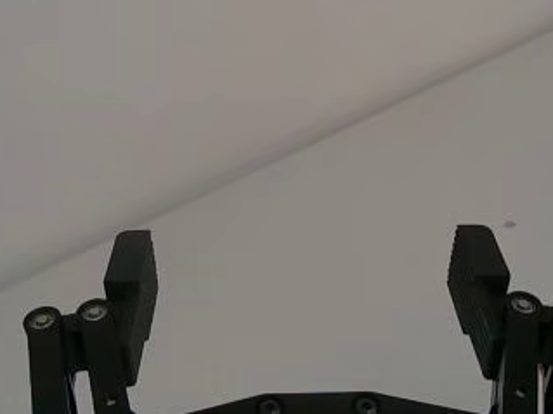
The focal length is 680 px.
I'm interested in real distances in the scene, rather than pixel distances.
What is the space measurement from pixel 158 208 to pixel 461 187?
18.3 cm

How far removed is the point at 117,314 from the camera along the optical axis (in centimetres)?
14.6

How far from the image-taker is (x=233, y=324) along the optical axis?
325mm

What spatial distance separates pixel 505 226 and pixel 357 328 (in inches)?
4.17

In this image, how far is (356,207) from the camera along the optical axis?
39.1 centimetres

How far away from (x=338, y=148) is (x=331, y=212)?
7.2cm

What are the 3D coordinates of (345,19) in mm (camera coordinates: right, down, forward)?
(46, -125, 449)

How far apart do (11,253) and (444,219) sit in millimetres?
240

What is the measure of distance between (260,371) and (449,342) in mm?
83

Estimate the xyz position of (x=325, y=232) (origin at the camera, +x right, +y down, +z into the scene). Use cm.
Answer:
(2.7, 1.4, 37.4)

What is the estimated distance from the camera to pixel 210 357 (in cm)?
30.9

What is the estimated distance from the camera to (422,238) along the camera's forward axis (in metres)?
0.360

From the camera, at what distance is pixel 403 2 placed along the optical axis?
472mm

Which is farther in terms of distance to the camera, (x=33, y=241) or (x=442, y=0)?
(x=442, y=0)

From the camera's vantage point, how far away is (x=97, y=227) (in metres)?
0.406

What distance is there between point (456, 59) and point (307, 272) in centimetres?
26.4

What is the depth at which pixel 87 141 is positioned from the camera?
38.1 cm

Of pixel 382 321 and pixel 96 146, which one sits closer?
pixel 382 321

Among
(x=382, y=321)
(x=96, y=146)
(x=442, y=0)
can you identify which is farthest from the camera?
(x=442, y=0)

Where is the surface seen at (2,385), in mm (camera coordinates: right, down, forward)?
(-124, 81, 313)

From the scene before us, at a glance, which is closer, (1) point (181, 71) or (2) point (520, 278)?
(2) point (520, 278)

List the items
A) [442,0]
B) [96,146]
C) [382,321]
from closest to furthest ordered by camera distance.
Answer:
[382,321] → [96,146] → [442,0]

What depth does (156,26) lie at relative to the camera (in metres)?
0.376
